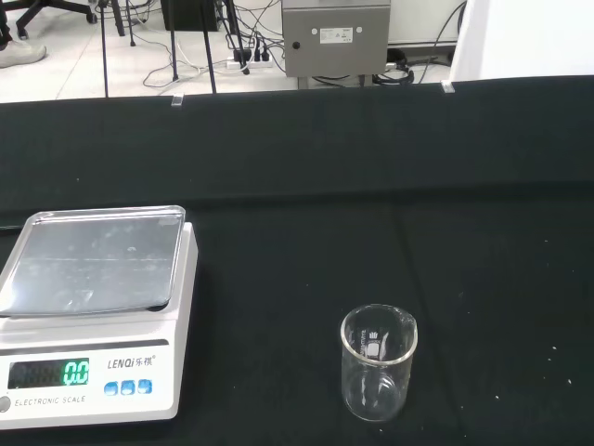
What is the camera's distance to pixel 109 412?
20.17 inches

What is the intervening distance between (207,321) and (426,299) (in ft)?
0.83

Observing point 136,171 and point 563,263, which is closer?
point 563,263

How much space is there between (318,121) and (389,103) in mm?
141

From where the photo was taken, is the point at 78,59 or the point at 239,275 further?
the point at 78,59

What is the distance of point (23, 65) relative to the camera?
2.43m

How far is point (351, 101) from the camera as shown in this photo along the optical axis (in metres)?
1.02

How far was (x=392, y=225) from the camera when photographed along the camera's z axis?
0.76m

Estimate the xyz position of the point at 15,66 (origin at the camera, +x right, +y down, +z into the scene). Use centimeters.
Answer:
(-120.4, -66.8, 242.4)

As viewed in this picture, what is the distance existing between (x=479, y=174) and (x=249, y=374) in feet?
1.56

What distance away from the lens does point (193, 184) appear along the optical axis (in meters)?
0.83

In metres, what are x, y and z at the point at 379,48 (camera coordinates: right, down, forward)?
(0.273, -0.603, 1.958)

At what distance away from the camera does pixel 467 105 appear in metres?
1.01

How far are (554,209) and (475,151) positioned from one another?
160mm

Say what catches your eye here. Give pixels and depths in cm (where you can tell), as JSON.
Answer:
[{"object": "scale", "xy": [94, 311], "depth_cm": 54.7}, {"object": "beaker", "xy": [378, 362]}]

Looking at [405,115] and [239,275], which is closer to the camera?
[239,275]

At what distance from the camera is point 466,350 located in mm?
607

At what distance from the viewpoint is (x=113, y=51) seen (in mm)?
2526
